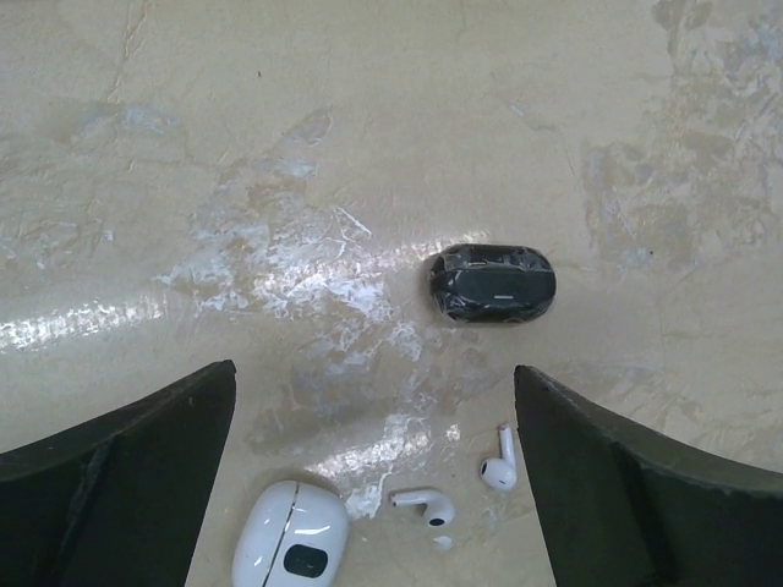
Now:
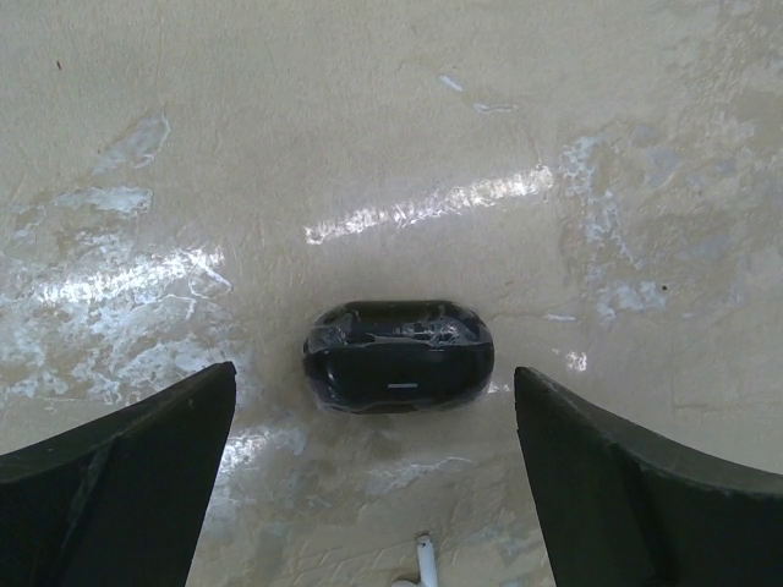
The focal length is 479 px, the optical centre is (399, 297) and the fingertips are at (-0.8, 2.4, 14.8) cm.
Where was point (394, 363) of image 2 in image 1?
[499, 280]
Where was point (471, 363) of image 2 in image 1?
[547, 284]
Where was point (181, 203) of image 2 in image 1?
[338, 174]
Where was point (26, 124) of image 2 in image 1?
[233, 111]
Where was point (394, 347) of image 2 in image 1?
[499, 270]
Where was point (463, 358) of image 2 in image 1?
[541, 280]
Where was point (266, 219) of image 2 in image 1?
[396, 189]
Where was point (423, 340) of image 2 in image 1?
[517, 266]
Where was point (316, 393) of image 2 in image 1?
[439, 305]
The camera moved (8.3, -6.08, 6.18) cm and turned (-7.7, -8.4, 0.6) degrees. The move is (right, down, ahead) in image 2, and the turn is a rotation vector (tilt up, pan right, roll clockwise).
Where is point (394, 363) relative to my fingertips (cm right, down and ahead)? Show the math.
Same point in image 1: (499, 280)
Lens distortion: small
Without the rotation = (499, 280) rotated by (7.7, 8.4, -0.6) degrees = (577, 211)
Parallax in x = 577 − 394 = 183 px
Pixels from centre = 577 − 399 = 178 px
Depth = (focal length × move right − pixels from centre × move ahead) ÷ parallax = (479 × 8.3 − 178 × 6.18) ÷ 183 = (3975.7 − 1100.04) ÷ 183 = 2875.66 ÷ 183 = 15.7 cm
Right of the camera = (x − centre x) × depth ÷ focal length = (394 − 399) × 15.7 ÷ 479 = -0.2 cm
Down from the camera = (y − centre y) × depth ÷ focal length = (363 − 297) × 15.7 ÷ 479 = 2.2 cm
Offset = (right, down, depth) − fingertips = (-0.2, 2.2, 15.7) − (-0.8, 2.4, 14.8) = (0.6, -0.2, 0.9) cm
Would the fingertips close on that exact spot? maybe
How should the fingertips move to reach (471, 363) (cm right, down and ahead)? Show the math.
Same point in image 1: (547, 284)
Lens distortion: small
Without the rotation = (547, 284) rotated by (7.7, 8.4, -0.6) degrees = (630, 214)
Parallax in x = 630 − 471 = 159 px
Pixels from centre = 630 − 399 = 231 px
Depth = (focal length × move right − pixels from centre × move ahead) ÷ parallax = (479 × 8.3 − 231 × 6.18) ÷ 159 = (3975.7 − 1427.58) ÷ 159 = 2548.12 ÷ 159 = 16.0 cm
Right of the camera = (x − centre x) × depth ÷ focal length = (471 − 399) × 16.0 ÷ 479 = 2.4 cm
Down from the camera = (y − centre y) × depth ÷ focal length = (363 − 297) × 16.0 ÷ 479 = 2.2 cm
Offset = (right, down, depth) − fingertips = (2.4, 2.2, 16.0) − (-0.8, 2.4, 14.8) = (3.2, -0.2, 1.2) cm
Would the fingertips close on that exact spot? maybe
